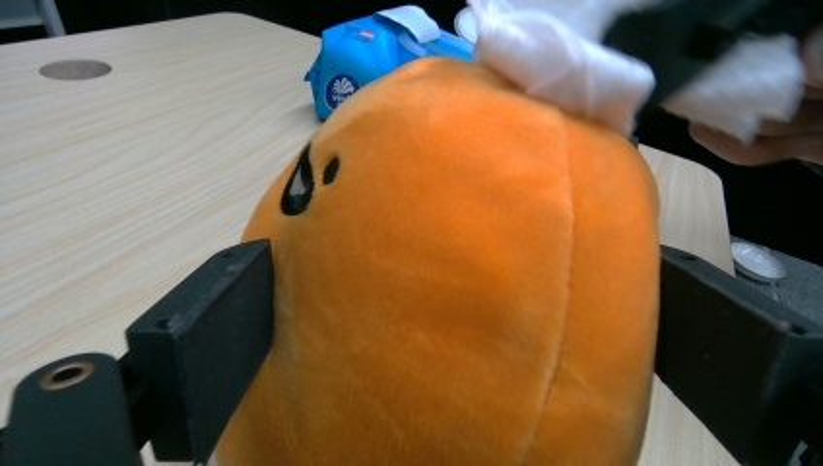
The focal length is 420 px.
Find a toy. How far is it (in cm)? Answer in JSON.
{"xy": [457, 270], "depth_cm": 6.6}
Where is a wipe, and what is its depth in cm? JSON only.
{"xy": [554, 59], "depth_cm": 8.3}
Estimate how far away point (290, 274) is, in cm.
8.3
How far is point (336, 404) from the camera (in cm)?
7.1
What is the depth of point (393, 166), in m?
0.072
